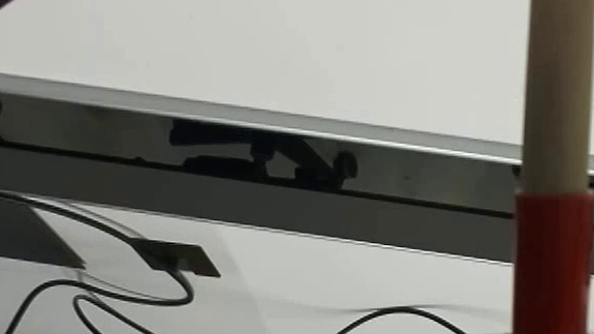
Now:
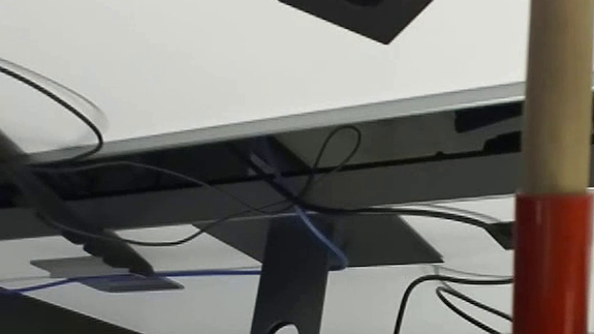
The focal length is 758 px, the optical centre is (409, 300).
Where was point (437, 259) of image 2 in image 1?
[79, 264]
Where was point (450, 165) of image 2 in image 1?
[92, 166]
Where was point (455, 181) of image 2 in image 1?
[93, 183]
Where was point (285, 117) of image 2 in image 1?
out of view
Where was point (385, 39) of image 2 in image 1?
out of view
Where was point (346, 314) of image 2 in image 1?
out of view
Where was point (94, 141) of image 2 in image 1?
out of view
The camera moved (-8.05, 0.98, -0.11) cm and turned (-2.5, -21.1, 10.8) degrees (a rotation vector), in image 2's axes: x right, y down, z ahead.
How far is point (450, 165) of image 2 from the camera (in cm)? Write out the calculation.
Same point in image 1: (92, 166)
Lens distortion: small
Corrected for the turn = (92, 166) rotated by (2.5, 21.1, -10.8) degrees = (365, 176)
Parallax in x = 365 - 450 = -85 px
Pixels from centre = 365 - 409 = -44 px
Depth = (focal length * move right - pixels from centre * move ahead) / parallax = (758 * (-8.05) - (-44) * (-0.11)) / (-85) = (-6101.9 - 4.84) / (-85) = -6106.74 / (-85) = 71.8 cm
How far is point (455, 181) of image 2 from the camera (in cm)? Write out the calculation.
Same point in image 1: (93, 183)
Lens distortion: small
Corrected for the turn = (93, 183) rotated by (2.5, 21.1, -10.8) degrees = (369, 191)
Parallax in x = 369 - 455 = -86 px
Pixels from centre = 369 - 409 = -40 px
Depth = (focal length * move right - pixels from centre * move ahead) / parallax = (758 * (-8.05) - (-40) * (-0.11)) / (-86) = (-6101.9 - 4.4) / (-86) = -6106.3 / (-86) = 71.0 cm
